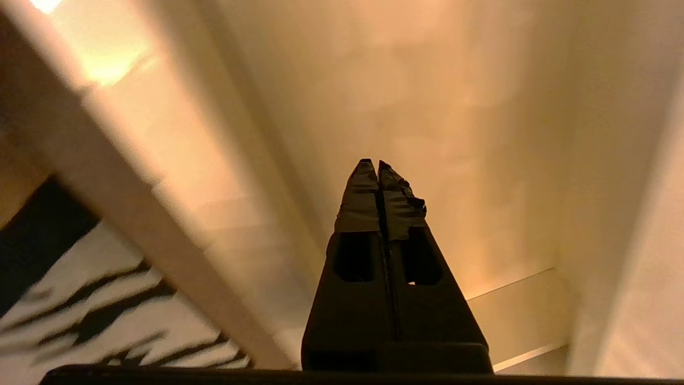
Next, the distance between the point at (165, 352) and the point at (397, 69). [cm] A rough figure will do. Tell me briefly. The point at (397, 69) lies at a distance from the point at (165, 352) of about 71 cm.
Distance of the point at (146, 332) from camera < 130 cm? Yep
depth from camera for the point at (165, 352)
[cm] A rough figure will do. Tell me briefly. Measured from the camera, the point at (165, 352) is 67 cm away.
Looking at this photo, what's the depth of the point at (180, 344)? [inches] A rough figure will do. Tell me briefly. Looking through the camera, the point at (180, 344) is about 27 in away.
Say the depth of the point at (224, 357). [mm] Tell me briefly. Measured from the camera, the point at (224, 357) is 741 mm away.
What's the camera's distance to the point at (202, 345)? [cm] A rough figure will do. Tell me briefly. The distance from the camera to the point at (202, 345) is 71 cm.
